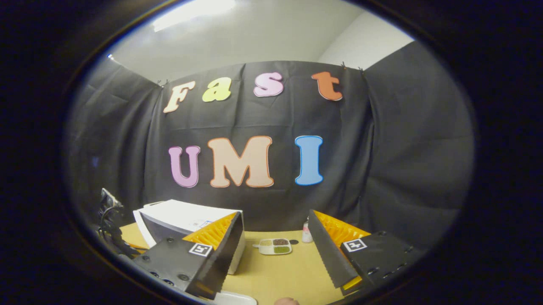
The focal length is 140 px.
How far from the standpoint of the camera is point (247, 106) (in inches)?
30.68

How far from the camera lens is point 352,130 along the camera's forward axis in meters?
0.742

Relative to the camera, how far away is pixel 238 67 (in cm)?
81.5

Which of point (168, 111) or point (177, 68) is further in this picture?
point (177, 68)

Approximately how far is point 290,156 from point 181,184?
738mm

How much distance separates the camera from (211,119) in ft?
2.538

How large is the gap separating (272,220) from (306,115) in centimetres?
73.7

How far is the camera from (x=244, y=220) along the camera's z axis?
72.9 cm

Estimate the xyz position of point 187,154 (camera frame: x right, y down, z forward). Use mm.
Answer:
(-548, -2, 759)

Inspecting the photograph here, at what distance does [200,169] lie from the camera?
2.461ft

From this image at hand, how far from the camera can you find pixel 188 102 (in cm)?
77.7

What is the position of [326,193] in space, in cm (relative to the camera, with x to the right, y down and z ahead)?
(32.2, 26.2, 74.0)

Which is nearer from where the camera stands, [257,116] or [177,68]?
[257,116]

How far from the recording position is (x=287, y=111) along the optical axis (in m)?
0.769

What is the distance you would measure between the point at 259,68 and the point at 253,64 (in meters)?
0.084

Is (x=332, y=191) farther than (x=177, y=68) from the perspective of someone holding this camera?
No

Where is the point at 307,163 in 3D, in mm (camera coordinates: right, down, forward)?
(199, 52, 751)

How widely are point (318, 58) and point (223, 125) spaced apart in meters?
2.072

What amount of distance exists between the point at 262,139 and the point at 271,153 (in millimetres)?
105

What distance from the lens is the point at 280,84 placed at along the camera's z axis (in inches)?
31.03

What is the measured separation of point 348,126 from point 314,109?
0.256m
